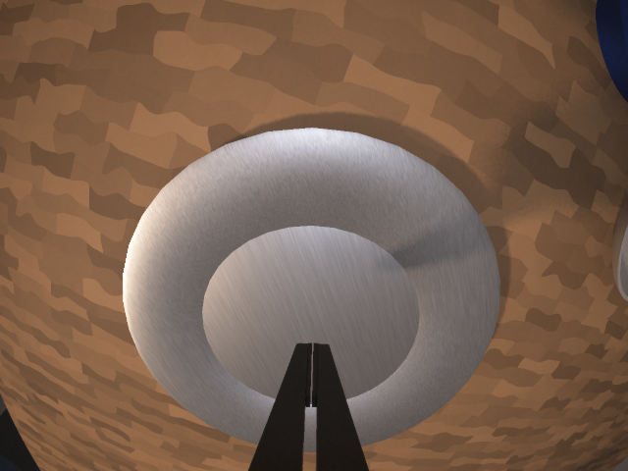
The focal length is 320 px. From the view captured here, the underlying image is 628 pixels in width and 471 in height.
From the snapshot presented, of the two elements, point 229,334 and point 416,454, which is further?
point 416,454

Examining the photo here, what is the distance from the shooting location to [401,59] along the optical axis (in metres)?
0.138

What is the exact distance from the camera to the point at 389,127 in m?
0.150

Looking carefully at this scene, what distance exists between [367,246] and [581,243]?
156mm

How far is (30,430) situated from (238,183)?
1.551 ft

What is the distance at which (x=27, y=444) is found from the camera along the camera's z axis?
0.937ft

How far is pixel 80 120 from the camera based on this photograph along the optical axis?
0.479 feet

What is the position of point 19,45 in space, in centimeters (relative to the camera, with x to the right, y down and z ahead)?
(-19.8, -12.7, 12.5)

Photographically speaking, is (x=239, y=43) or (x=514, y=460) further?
(x=514, y=460)

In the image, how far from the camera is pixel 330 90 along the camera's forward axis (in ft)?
0.474

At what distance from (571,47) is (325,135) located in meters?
0.166

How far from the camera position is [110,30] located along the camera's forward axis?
0.130 metres

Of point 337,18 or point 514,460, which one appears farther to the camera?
point 514,460

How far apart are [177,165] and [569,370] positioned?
344mm

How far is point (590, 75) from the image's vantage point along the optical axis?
133 mm

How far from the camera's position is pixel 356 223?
160mm

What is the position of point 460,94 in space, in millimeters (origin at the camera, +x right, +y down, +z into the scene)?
(75, -72, 143)

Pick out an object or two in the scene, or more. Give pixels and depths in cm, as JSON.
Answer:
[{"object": "plate", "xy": [311, 275], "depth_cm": 17.2}]
